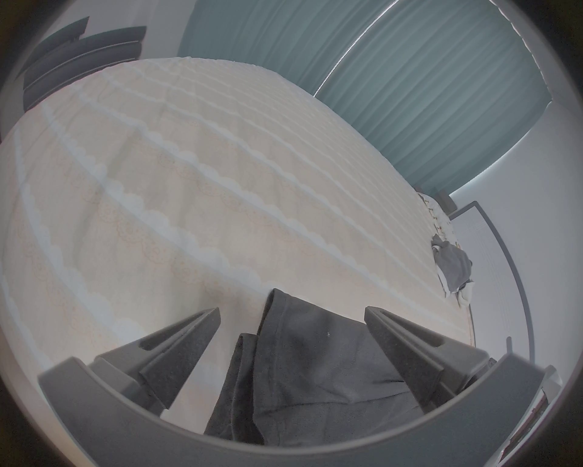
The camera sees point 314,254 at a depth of 172 millimetres.
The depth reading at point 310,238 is 180 millimetres.
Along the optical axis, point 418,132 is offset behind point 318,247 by 835 millimetres.
